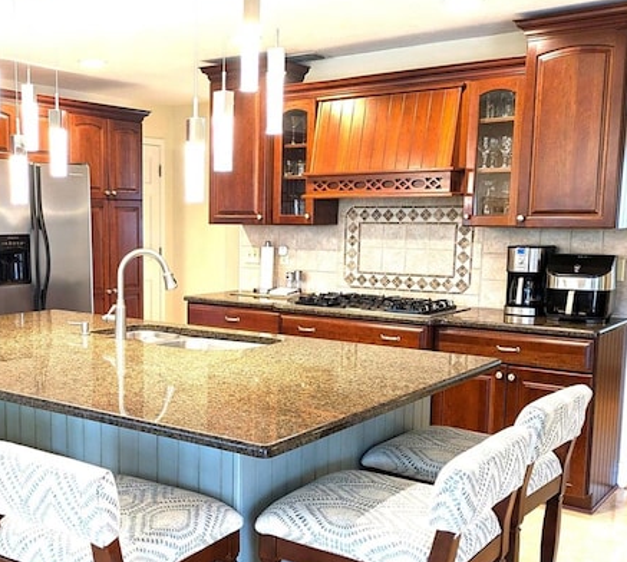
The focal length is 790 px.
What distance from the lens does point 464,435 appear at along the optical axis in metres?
2.65

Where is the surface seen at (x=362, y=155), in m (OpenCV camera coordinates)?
(0.28, -0.73, 4.65)

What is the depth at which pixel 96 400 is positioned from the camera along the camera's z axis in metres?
2.03

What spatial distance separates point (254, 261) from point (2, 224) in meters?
1.70

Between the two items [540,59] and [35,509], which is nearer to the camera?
[35,509]

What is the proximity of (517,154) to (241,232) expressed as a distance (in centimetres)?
217

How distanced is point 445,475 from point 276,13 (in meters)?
2.99

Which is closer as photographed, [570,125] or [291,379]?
[291,379]

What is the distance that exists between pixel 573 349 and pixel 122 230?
12.9ft

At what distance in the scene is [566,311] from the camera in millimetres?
4085

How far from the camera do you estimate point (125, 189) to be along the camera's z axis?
251 inches

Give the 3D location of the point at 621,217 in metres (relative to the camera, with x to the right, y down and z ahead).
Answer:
(1.51, -0.31, 3.91)

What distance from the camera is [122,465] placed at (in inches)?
91.8

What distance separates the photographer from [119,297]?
10.1 feet

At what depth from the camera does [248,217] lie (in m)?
5.16

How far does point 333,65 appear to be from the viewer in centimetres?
512

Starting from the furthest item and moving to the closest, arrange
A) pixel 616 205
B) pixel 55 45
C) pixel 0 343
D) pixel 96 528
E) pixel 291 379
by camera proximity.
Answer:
1. pixel 55 45
2. pixel 616 205
3. pixel 0 343
4. pixel 291 379
5. pixel 96 528

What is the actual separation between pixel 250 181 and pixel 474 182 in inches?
59.4

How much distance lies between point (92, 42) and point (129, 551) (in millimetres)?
3765

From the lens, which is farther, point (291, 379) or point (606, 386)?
point (606, 386)

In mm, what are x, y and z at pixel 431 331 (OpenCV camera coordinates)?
(610, 266, 4086)

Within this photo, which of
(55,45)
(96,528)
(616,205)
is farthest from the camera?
(55,45)

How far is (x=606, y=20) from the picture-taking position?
3.80 metres
